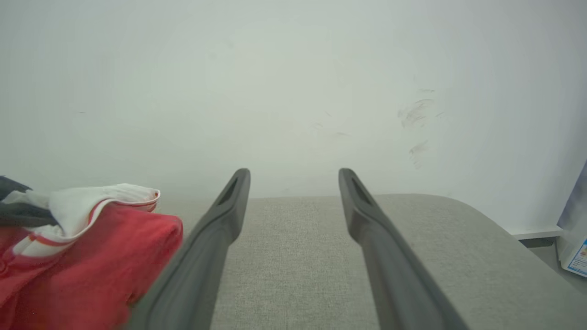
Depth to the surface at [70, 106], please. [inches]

21.5

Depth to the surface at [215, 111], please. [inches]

21.5

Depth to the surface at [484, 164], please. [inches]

23.2

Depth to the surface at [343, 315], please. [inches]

8.2

